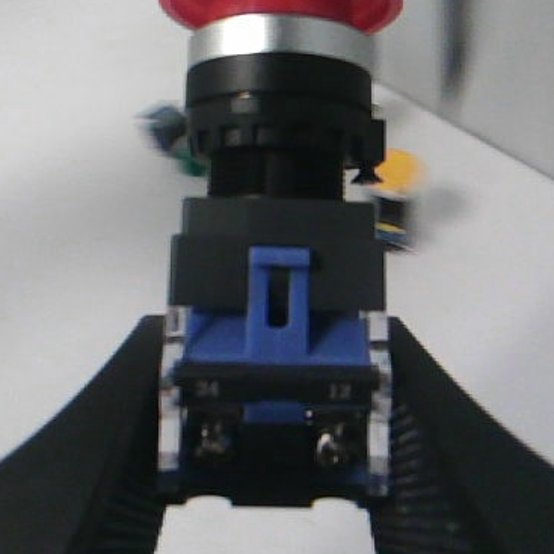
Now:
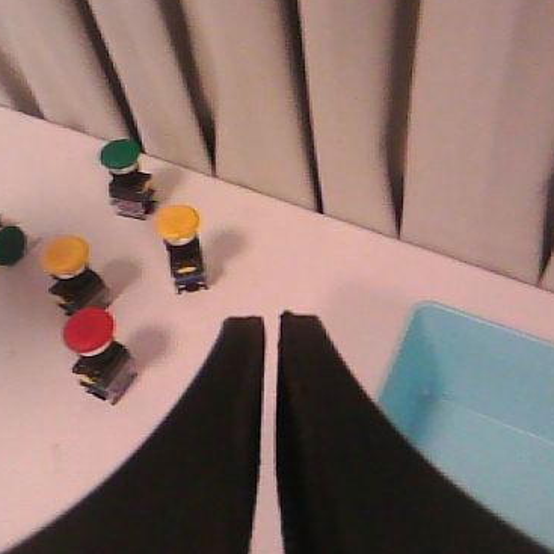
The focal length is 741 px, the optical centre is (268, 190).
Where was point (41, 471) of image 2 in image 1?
hidden
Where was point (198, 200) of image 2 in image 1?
[419, 145]
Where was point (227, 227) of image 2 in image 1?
[446, 185]
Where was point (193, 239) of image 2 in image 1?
[410, 195]
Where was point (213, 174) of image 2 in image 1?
[447, 116]
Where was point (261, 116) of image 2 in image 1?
[527, 58]
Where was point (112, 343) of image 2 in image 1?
hidden
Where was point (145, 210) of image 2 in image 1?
hidden
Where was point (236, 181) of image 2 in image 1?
[474, 131]
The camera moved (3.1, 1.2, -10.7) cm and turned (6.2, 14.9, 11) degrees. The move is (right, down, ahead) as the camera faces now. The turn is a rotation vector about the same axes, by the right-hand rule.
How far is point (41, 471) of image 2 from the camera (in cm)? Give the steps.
Same point in image 1: hidden, so can't triangulate
Depth ≈ 55.9 cm
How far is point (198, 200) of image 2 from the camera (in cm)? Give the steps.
Same point in image 1: (419, 145)
Lens distortion: small
With the camera's turn undone = (419, 145) rotated by (-6.2, -14.9, -11) degrees = (222, 216)
Disparity in x = 222 - 198 = 24 px
Pixels from centre = 222 - 268 = -46 px
Depth = (focal length × move right - pixels from centre × move ahead) / disparity = (741 × 3.1 - (-46) × (-10.7)) / 24 = (2297.1 - 492.2) / 24 = 1804.9 / 24 = 75.2 cm
